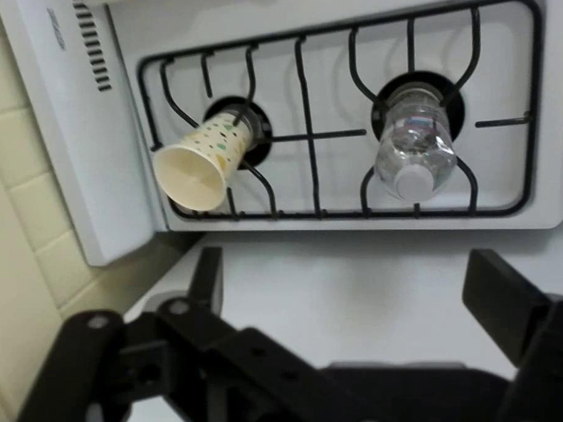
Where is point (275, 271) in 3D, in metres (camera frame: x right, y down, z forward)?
(-0.009, 0.086, 0.636)

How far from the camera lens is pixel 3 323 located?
483 mm

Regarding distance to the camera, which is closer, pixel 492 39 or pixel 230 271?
pixel 492 39

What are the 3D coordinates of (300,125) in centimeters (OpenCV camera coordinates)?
(2.3, -10.7, 56.7)

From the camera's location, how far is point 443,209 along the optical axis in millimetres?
552

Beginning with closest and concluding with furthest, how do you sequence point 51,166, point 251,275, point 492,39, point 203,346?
point 203,346 → point 492,39 → point 51,166 → point 251,275

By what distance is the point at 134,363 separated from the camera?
0.109 m

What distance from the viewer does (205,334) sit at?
0.101 metres

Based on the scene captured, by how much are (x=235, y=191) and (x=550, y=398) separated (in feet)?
1.838

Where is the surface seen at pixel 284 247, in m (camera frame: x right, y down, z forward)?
(0.004, 0.055, 0.686)

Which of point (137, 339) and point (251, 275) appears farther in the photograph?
point (251, 275)

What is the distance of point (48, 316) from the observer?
54.1 cm

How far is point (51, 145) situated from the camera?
20.94 inches

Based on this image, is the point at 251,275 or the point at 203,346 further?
the point at 251,275

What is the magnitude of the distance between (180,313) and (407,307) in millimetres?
454

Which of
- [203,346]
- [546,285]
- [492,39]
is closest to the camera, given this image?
[203,346]

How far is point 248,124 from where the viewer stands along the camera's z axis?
0.567 m

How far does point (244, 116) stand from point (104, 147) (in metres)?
0.184

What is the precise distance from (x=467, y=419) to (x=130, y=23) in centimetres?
59.2

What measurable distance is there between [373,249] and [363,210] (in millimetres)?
86

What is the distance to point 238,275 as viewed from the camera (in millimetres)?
646

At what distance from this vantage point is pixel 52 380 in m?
0.086

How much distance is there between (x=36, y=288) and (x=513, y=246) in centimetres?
58.2
